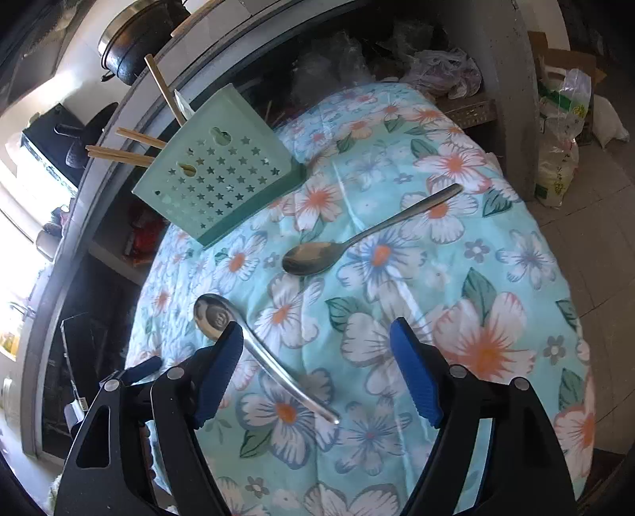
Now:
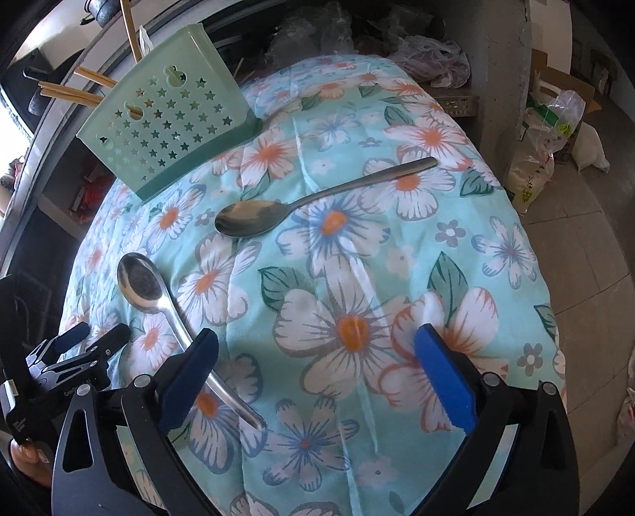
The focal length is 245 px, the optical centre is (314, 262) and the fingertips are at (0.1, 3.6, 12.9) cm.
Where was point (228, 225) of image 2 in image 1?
[294, 266]
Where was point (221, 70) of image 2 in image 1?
[261, 127]
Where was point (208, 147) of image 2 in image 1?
[261, 196]
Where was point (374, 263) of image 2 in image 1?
[416, 283]
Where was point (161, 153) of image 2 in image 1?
[218, 204]
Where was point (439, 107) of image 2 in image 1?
[457, 129]
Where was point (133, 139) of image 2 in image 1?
[190, 193]
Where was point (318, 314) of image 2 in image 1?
[375, 331]
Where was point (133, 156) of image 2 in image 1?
[191, 208]
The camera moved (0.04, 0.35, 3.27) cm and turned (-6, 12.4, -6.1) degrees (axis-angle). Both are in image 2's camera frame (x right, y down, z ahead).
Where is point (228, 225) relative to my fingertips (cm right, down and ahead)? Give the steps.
Match in image 1: (294, 266)
Lens distortion: too large to triangulate
Estimated depth ≈ 15.6 cm
Right of the camera ≈ -5.8 cm
Down from the camera ≈ -2.5 cm
From the fingertips = (right, down, depth) - fingertips = (-5.8, -2.5, 15.6) - (0.1, 3.6, 12.9) = (-5.9, -6.1, 2.7) cm
Between the fingers? no
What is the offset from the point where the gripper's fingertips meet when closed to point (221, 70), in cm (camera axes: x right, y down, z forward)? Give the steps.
Match in image 1: (261, 127)
Lens distortion: too large to triangulate
Estimated depth ≈ 16.5 cm
Right of the camera ≈ -8.8 cm
Down from the camera ≈ -18.0 cm
From the fingertips = (right, down, depth) - fingertips = (-8.8, -18.0, 16.5) - (0.1, 3.6, 12.9) = (-8.9, -21.6, 3.6) cm
Between the fingers? no
